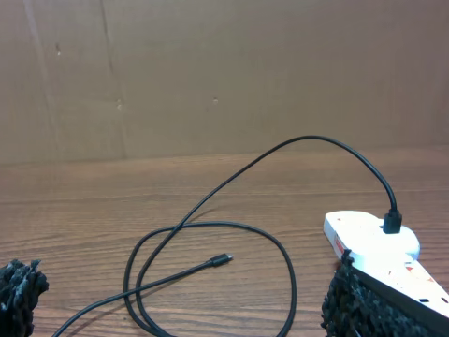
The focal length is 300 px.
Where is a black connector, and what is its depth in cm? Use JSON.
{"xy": [392, 219], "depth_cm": 28.2}
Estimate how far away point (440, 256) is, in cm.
33.4
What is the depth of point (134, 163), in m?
0.629
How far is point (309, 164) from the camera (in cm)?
56.1
